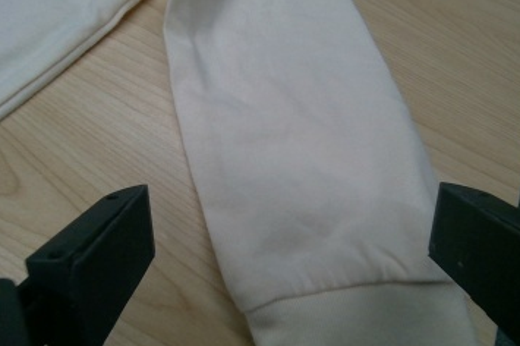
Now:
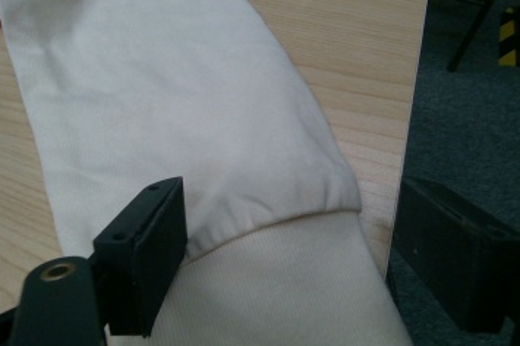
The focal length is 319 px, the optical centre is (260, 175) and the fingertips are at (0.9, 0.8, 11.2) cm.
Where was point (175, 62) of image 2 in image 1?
[309, 89]
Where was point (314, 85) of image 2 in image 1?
[437, 150]
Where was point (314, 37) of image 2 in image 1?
[439, 101]
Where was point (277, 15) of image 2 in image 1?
[407, 68]
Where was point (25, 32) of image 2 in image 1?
[181, 22]
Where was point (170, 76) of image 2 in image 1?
[305, 104]
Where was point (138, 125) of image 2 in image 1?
[276, 146]
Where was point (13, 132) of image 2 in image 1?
[164, 123]
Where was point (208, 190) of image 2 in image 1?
[338, 226]
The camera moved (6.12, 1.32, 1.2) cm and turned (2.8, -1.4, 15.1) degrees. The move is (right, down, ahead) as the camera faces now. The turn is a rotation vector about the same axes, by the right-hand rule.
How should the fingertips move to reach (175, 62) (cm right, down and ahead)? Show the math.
Match in image 1: (309, 89)
Lens distortion: small
Corrected for the turn = (309, 89) rotated by (-2.8, 1.4, -15.1) degrees = (294, 94)
Disparity in x = 294 - 175 = 119 px
Pixels from centre = 294 - 260 = 34 px
Depth = (focal length × move right - pixels from centre × move ahead) / disparity = (319 × 6.12 - 34 × 1.2) / 119 = (1952.28 - 40.8) / 119 = 1911.48 / 119 = 16.1 cm
Right of the camera = (x - centre x) × depth / focal length = (175 - 260) × 16.1 / 319 = -4.3 cm
Down from the camera = (y - centre y) × depth / focal length = (62 - 175) × 16.1 / 319 = -5.7 cm
From the fingertips = (right, down, depth) - fingertips = (-4.3, -5.7, 16.1) - (0.9, 0.8, 11.2) = (-5.2, -6.5, 4.9) cm
Would closing now pinch that exact spot? no
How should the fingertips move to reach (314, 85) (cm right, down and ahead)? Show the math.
Match in image 1: (437, 150)
Lens distortion: small
Corrected for the turn = (437, 150) rotated by (-2.8, 1.4, -15.1) degrees = (435, 119)
Disparity in x = 435 - 314 = 121 px
Pixels from centre = 435 - 260 = 175 px
Depth = (focal length × move right - pixels from centre × move ahead) / disparity = (319 × 6.12 - 175 × 1.2) / 121 = (1952.28 - 210) / 121 = 1742.28 / 121 = 14.4 cm
Right of the camera = (x - centre x) × depth / focal length = (314 - 260) × 14.4 / 319 = 2.4 cm
Down from the camera = (y - centre y) × depth / focal length = (85 - 175) × 14.4 / 319 = -4.1 cm
From the fingertips = (right, down, depth) - fingertips = (2.4, -4.1, 14.4) - (0.9, 0.8, 11.2) = (1.5, -4.9, 3.2) cm
Would closing now pinch that exact spot? no
